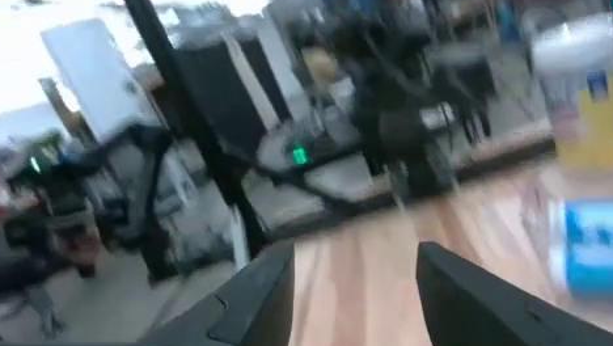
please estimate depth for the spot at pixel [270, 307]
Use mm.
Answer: About 75 millimetres.
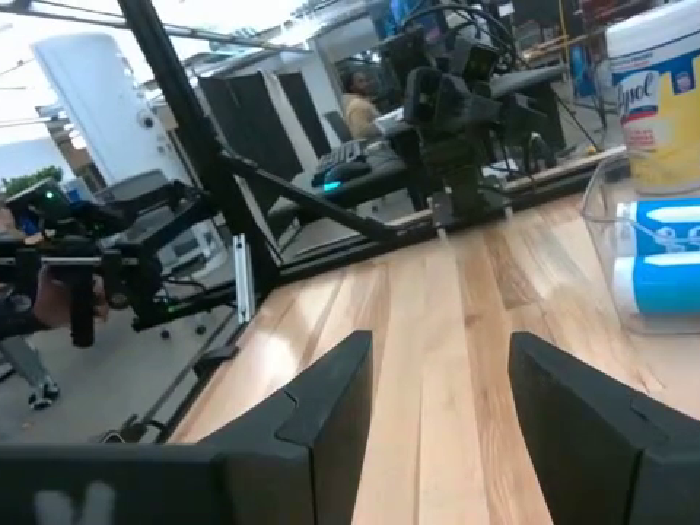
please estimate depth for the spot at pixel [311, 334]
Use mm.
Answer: About 608 millimetres.
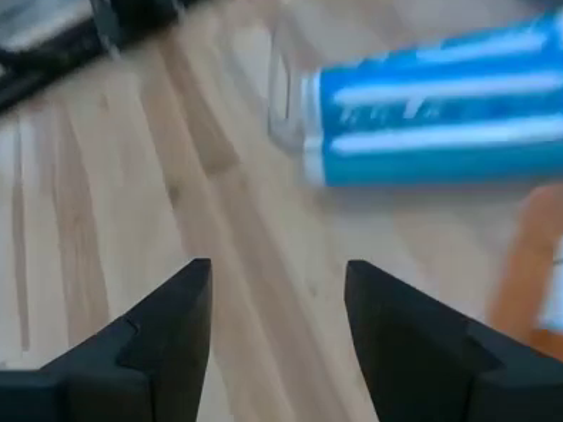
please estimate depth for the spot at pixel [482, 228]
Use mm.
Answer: About 373 millimetres.
